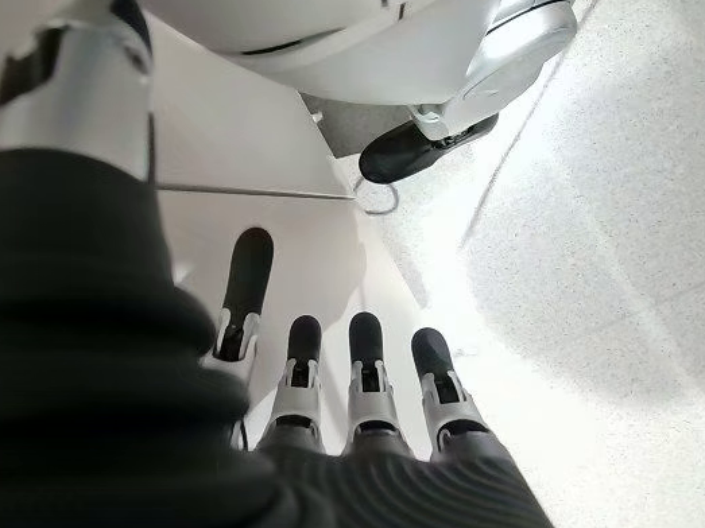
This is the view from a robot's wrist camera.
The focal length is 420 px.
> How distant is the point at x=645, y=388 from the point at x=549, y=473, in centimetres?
As the crow flies, the point at x=549, y=473 to the point at x=645, y=388 is 16.1 cm.
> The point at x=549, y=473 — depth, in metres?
The range from the camera to the point at x=549, y=473 is 0.598 m.
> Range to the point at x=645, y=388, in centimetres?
The camera sees the point at x=645, y=388 at a depth of 56.0 cm.
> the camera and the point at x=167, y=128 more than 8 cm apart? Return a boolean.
true
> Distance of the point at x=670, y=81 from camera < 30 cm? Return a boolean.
false
